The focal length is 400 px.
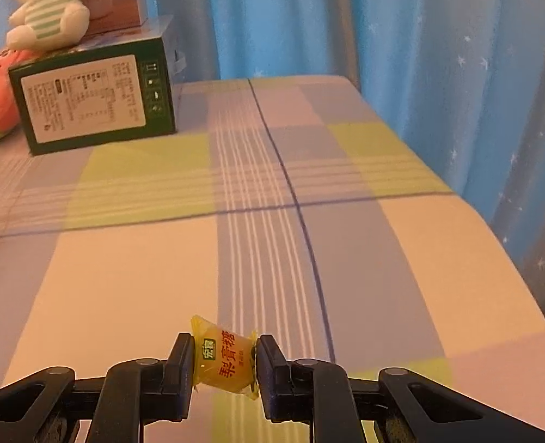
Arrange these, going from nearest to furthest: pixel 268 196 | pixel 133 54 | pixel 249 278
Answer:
pixel 249 278 → pixel 268 196 → pixel 133 54

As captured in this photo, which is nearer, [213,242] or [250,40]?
[213,242]

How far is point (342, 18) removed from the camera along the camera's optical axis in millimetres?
634

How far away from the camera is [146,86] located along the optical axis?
0.460 metres

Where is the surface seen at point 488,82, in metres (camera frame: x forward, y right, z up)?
(0.667, 0.414, 0.266)

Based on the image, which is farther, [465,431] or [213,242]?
[213,242]

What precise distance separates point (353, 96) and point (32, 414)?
0.627m

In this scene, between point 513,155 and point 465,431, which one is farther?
point 513,155

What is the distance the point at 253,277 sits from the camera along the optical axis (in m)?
0.303

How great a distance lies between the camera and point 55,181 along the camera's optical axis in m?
0.420

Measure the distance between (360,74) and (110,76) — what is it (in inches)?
17.13

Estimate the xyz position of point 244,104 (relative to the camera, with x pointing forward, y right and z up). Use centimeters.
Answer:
(58.0, -3.8, 17.0)

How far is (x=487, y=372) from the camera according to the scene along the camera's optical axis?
229 mm

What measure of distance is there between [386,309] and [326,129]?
28.9 cm

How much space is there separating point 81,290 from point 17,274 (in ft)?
0.241

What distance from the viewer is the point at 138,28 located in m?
0.519

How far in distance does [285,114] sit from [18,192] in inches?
14.11

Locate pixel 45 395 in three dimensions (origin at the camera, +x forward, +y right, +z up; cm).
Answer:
(6.9, -4.6, -3.6)

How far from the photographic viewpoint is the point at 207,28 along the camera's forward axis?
2.215ft

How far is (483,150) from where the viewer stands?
78.4 cm

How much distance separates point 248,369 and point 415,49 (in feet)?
2.503

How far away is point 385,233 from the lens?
342mm

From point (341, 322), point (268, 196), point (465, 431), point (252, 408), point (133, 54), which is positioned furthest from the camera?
point (133, 54)
